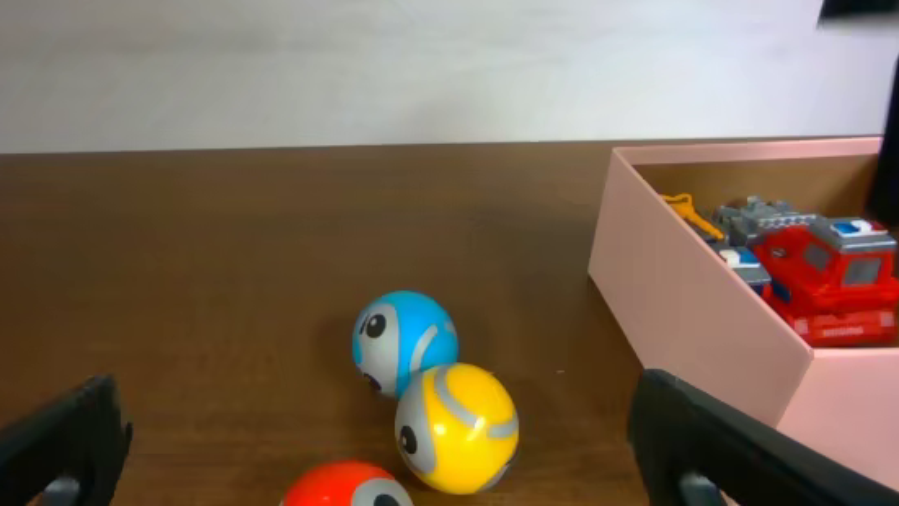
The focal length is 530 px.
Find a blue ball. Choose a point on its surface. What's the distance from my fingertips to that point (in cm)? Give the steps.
Where the fingertips would meet: at (378, 401), depth ≈ 9.5 cm
Blue ball: at (405, 337), depth ≈ 27.7 cm
Ahead = object depth - fingertip depth = 27.7 - 9.5 = 18.2 cm
Right of the fingertips ≈ 1.2 cm
Down from the fingertips ≈ 3.1 cm
Straight-line distance = sqrt(ahead^2 + right^2 + down^2) = sqrt(18.2^2 + 1.2^2 + 3.1^2) = 18.5 cm
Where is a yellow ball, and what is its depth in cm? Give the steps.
Position in the image: (456, 410)
Opposite edges: (395, 429), (518, 429)
Size in pixels = 518 - 395 = 123 px
Actual size ≈ 5.5 cm
Distance = focal length * actual size / size in pixels = 530 * 5.5 / 123 = 23.7 cm
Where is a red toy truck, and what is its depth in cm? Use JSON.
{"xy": [836, 292], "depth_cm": 29.1}
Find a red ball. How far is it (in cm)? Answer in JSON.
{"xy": [343, 482], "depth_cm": 20.4}
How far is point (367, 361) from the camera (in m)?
0.28
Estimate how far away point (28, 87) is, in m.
0.60
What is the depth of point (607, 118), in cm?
61.3
